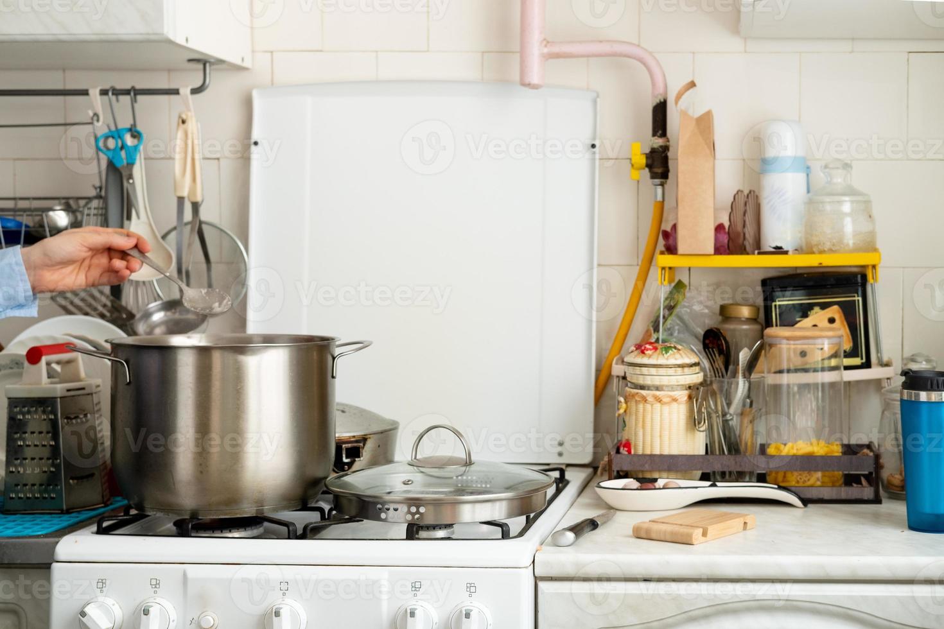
> Compute the depth of the brown paper bag at (696, 179) in camera coordinates.
a. 1.03 m b. 1.92 m c. 0.56 m d. 3.56 m
b
> Compute the depth of the white plate at (686, 493) in camera coordinates.
a. 3.18 m b. 1.74 m
b
> Compute the depth of the stainless steel lid at (440, 479) in camera coordinates.
a. 0.41 m b. 1.65 m c. 0.82 m
b
